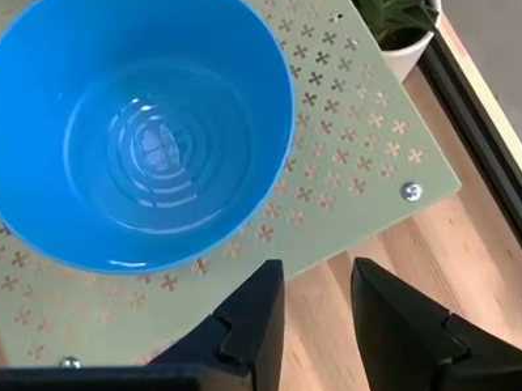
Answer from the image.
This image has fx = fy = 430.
Question: Lining up with the blue bowl located at (x=132, y=118) — what's the left/right and up/down move for the gripper?
Answer: 81 mm left, 24 mm up

Question: How should I move, left or right, to get my gripper in line with the small potted plant located at (x=389, y=7)?
Answer: right

Question: how far away is the blue bowl located at (x=132, y=118) from the camera in this shot
Answer: 200 mm

Question: How far does the small potted plant located at (x=389, y=7) lie from the point of view of this shot?
Answer: 277 mm

